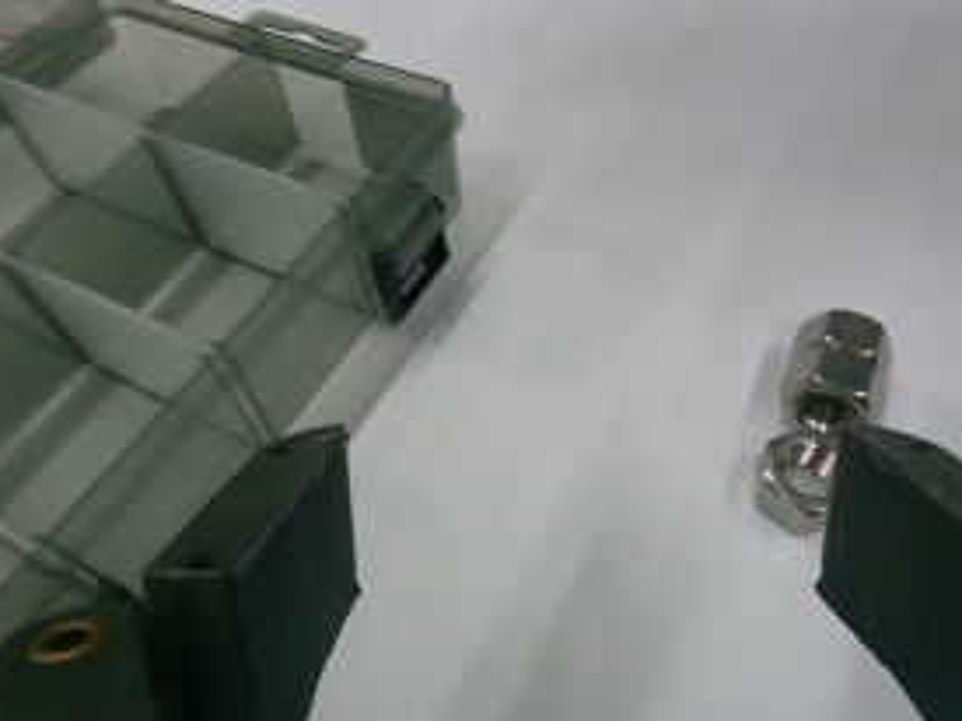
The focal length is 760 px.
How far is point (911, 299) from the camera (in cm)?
21.4
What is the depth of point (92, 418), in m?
0.197
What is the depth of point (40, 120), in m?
0.216
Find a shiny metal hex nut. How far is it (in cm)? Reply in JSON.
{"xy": [795, 463], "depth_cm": 17.8}
